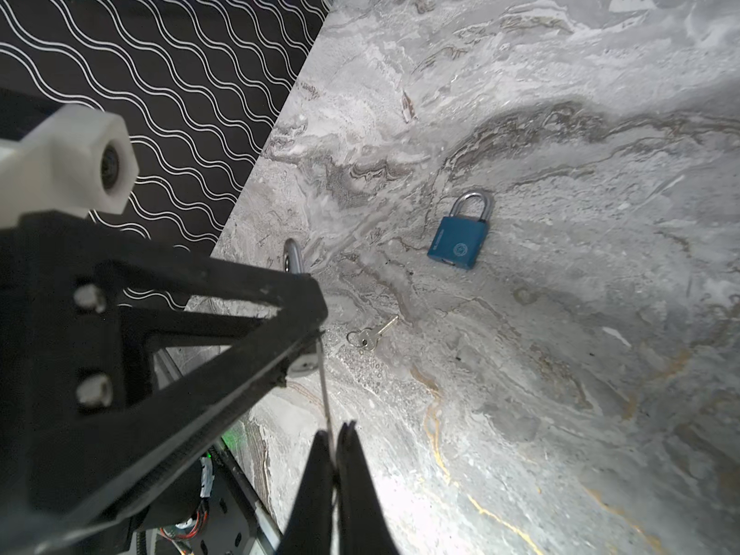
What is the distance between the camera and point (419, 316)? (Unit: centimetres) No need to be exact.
26
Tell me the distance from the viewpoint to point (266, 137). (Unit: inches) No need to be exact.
24
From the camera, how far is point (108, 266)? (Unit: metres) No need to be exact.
0.07
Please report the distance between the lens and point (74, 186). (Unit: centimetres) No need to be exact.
10
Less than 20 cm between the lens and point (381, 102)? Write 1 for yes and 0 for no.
0
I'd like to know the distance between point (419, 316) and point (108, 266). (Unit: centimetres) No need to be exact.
22
